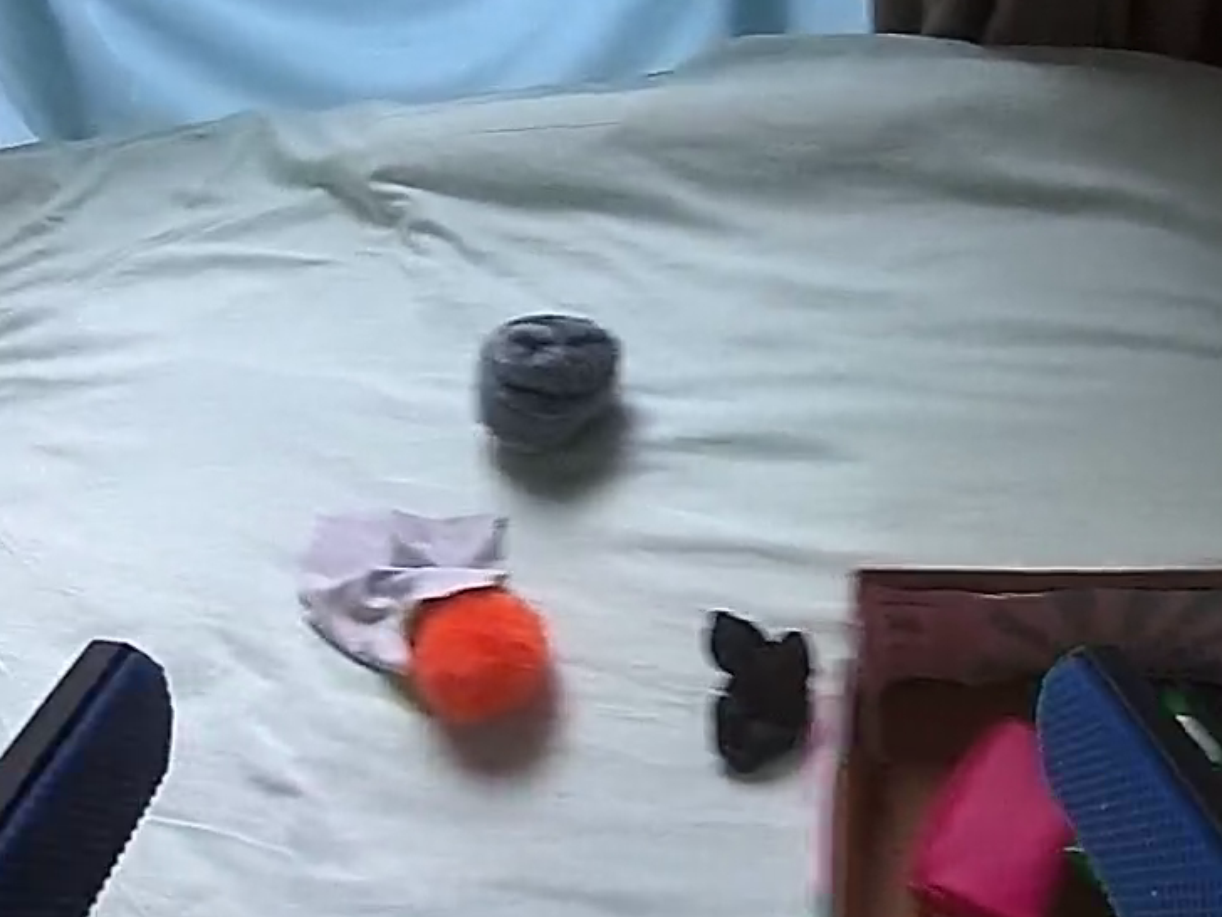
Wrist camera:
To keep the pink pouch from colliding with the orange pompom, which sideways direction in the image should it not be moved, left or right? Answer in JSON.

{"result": "left"}

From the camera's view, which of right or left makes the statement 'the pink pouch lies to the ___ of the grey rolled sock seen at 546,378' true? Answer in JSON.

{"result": "right"}

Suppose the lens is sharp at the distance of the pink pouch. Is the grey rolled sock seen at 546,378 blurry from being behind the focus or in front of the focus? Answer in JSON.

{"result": "behind the focus"}

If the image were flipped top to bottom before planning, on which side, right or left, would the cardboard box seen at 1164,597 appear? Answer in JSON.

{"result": "right"}

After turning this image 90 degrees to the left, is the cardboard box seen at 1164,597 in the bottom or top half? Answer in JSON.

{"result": "top"}

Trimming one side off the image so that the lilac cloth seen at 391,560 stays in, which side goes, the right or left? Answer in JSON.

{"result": "right"}

